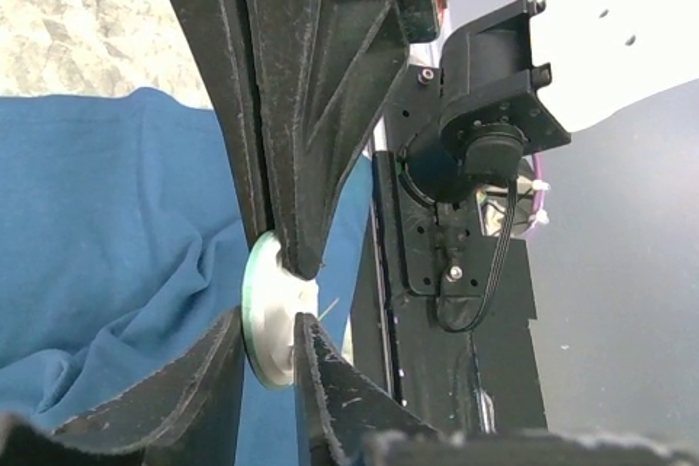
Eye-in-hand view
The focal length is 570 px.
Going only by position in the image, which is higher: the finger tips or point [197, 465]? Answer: the finger tips
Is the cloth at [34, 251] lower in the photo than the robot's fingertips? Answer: no
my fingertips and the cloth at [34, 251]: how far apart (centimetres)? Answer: 25.3 cm
